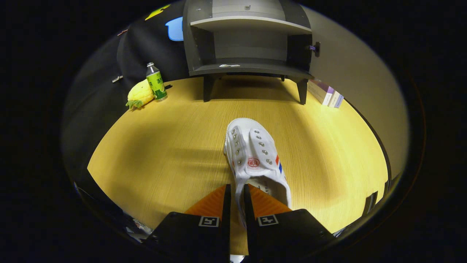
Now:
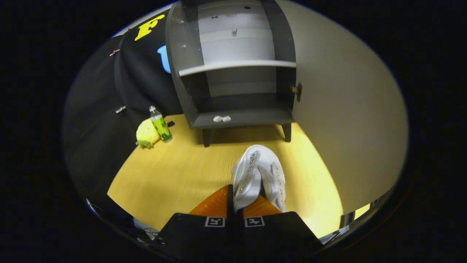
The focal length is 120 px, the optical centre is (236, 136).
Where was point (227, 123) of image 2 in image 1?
[235, 67]
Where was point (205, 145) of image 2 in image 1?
[205, 100]
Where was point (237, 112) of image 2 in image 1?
[247, 63]
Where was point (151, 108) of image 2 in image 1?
[150, 64]
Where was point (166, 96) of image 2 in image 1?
[167, 61]
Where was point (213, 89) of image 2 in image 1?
[219, 52]
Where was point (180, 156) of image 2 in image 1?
[173, 112]
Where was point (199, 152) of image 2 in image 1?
[196, 107]
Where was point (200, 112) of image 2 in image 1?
[203, 64]
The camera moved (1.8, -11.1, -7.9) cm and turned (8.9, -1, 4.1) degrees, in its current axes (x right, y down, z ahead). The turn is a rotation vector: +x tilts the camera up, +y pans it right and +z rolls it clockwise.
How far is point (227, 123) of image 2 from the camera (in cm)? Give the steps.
Match in image 1: (235, 67)
Lens distortion: too large to triangulate
Estimated depth ≈ 36.4 cm
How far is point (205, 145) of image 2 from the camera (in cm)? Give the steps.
Match in image 1: (205, 100)
Lens distortion: too large to triangulate
Estimated depth ≈ 46.8 cm
